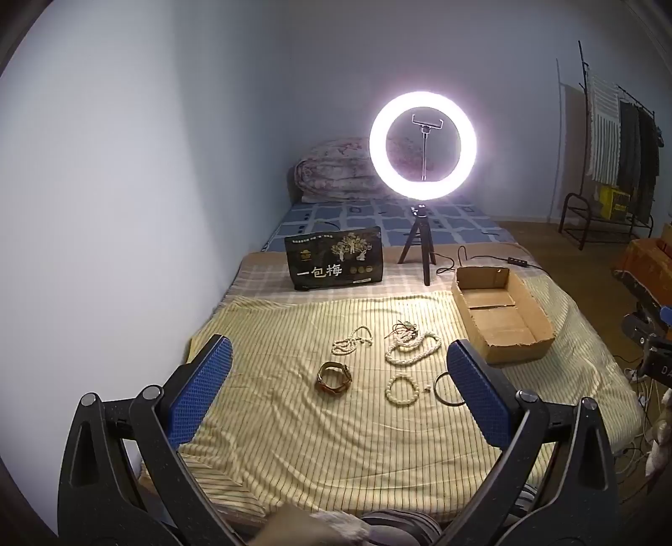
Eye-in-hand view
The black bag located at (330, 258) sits 0.638 m from the camera.
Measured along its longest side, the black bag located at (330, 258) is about 0.235 m.
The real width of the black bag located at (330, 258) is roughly 0.141 m.
